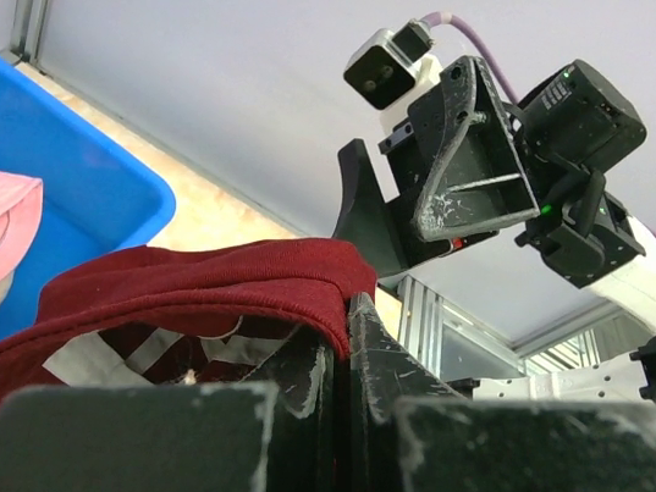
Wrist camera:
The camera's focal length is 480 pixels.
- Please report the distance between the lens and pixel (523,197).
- 0.257 m
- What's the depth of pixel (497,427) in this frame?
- 0.032 m
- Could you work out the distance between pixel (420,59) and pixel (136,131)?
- 0.545 m
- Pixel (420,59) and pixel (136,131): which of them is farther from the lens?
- Pixel (136,131)
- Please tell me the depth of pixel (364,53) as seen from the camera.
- 0.321 m
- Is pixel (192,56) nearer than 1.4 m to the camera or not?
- Yes
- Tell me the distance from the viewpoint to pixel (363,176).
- 0.325 m
